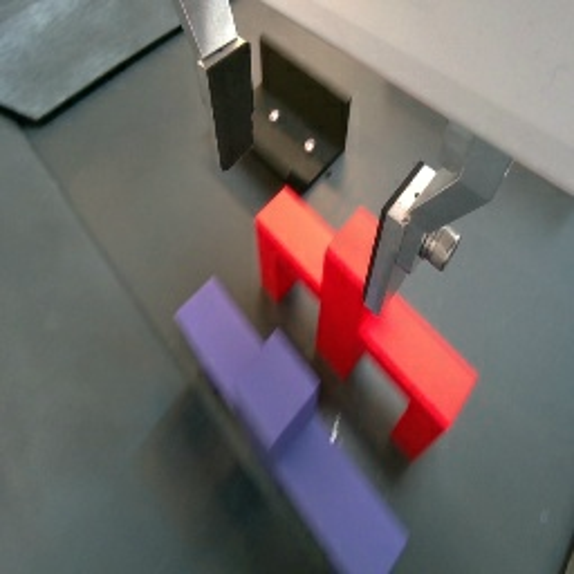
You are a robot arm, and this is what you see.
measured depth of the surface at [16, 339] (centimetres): 21
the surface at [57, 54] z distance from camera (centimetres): 40
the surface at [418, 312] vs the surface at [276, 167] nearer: surface at [418, 312]
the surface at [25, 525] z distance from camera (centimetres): 15
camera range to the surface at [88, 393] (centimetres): 21
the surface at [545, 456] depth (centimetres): 24
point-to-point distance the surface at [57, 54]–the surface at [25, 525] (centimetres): 40
